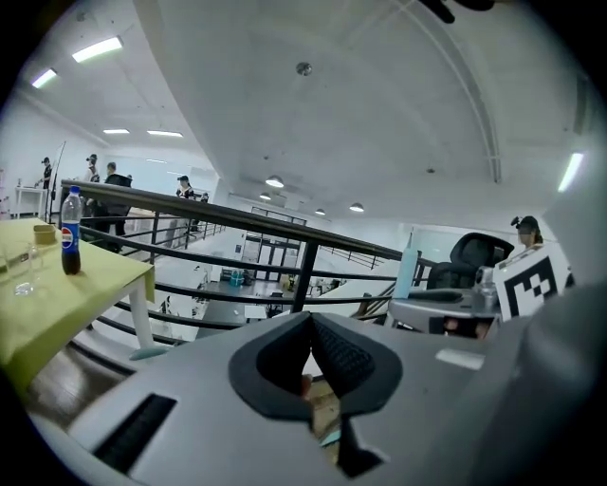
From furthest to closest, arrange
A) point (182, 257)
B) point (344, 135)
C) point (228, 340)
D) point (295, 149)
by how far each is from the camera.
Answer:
point (295, 149) > point (344, 135) > point (182, 257) > point (228, 340)

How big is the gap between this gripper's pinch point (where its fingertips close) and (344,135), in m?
3.835

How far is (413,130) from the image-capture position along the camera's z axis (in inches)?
76.29

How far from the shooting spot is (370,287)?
314.9 cm

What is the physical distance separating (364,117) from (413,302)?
3458 millimetres

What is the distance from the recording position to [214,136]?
6.733ft

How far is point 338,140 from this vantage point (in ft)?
9.980

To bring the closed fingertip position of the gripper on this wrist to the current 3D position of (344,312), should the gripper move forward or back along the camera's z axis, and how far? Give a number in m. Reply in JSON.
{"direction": "forward", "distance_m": 2.560}

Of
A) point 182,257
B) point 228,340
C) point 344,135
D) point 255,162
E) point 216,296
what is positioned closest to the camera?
point 228,340

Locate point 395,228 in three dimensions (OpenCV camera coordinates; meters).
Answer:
(3.605, -0.547, 5.174)

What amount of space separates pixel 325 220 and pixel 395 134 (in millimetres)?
5543

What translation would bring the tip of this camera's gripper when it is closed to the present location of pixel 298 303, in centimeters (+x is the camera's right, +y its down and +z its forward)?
(-5.0, 28.9, 65.0)

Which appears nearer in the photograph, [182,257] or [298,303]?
[182,257]

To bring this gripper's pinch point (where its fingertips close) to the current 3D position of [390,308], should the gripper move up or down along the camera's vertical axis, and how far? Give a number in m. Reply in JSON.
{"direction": "down", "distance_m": 0.033}

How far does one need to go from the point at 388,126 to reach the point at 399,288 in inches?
137.17

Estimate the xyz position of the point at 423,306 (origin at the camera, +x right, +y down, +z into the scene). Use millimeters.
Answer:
(130, 71, 124)

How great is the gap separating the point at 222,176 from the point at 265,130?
197.9 centimetres

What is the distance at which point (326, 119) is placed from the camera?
8.242 ft

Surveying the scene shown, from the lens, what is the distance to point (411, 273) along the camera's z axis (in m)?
0.156

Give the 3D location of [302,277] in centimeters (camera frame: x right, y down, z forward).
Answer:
(-2.0, 18.9, 74.2)

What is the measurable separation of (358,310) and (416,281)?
5.948 ft

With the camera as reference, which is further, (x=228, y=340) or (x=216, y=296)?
(x=216, y=296)

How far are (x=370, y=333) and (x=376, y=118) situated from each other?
11.496ft

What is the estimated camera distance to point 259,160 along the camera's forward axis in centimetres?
433.0

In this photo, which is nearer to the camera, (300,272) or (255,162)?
(300,272)

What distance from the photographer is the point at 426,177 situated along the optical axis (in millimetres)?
2752

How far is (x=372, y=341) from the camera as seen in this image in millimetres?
61
